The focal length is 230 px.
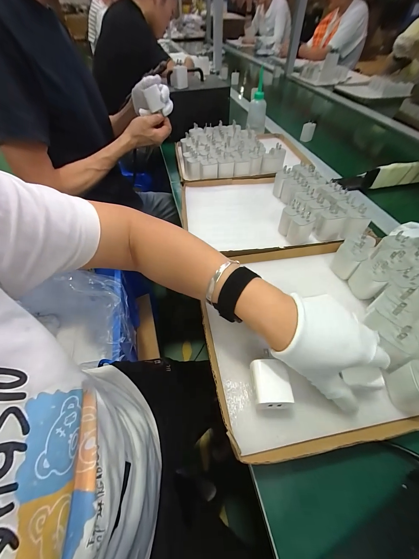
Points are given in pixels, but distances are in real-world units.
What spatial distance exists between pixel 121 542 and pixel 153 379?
0.349 meters

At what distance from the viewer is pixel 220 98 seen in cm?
73.8

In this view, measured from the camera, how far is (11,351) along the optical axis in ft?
0.571

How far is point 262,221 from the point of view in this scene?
0.488m

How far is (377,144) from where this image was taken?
1.369m

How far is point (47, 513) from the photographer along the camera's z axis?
0.544 ft

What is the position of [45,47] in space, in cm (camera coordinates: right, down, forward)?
(-32.0, -45.3, 45.5)

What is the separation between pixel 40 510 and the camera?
0.530 ft

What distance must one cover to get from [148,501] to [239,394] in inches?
7.41

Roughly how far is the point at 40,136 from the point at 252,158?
1.535 feet

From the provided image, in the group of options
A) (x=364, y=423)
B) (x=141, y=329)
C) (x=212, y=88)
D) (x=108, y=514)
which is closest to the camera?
(x=108, y=514)

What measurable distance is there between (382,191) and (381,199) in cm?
2.3

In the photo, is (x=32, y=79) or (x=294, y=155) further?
(x=294, y=155)

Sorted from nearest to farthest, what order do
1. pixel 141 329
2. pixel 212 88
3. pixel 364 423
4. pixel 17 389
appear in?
pixel 17 389, pixel 364 423, pixel 212 88, pixel 141 329

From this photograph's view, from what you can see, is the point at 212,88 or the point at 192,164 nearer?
the point at 192,164

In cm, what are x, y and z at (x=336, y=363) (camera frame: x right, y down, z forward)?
(11.9, 7.9, 21.8)

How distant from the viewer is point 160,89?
56.4 centimetres

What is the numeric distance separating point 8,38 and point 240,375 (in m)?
0.660

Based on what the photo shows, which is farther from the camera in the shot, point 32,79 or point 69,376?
point 32,79

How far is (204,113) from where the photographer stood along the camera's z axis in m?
0.774

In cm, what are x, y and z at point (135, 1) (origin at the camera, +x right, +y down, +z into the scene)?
(-31.1, -116.8, 97.9)

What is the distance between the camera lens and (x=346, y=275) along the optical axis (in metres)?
0.376

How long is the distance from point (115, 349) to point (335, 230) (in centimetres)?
53.9
